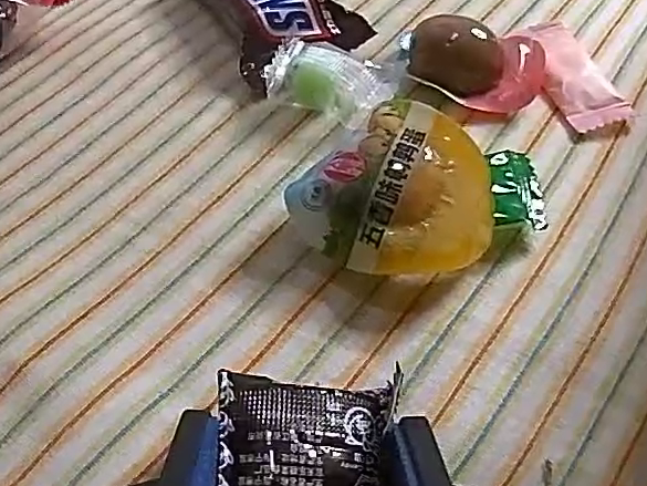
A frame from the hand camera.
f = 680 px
Input: Would the brown egg at [459, 50] need a longer hook than the small dark brown packet at [301, 454] to pull it in to the camera?
Output: Yes.
Input: If the pink candy at [585, 94] were nudged slightly to the right in the image, would the gap between it and the brown egg at [459, 50] in the photo shrink?
Output: No.
Input: If a photographer sorted just the small dark brown packet at [301, 454] and the brown egg at [459, 50] into near and far layers, would the brown egg at [459, 50] go in the background or the foreground?
Output: The background.
Input: Suppose someone rolled the yellow egg packet at [414, 205] directly at the pink candy at [585, 94]. Would it head toward the left or right of the photo?
Output: Right.
